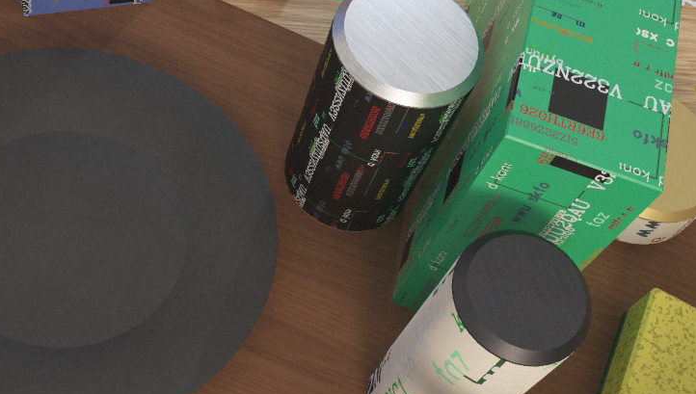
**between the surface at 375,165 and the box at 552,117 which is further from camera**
surface at 375,165

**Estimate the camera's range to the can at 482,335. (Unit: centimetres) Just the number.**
35.6

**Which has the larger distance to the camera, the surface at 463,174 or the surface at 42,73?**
surface at 42,73

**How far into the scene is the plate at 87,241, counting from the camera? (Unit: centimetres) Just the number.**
47.6

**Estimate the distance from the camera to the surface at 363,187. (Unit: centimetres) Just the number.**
47.1

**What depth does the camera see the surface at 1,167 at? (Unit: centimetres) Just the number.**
48.4

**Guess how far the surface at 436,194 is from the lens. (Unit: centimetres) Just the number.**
47.6

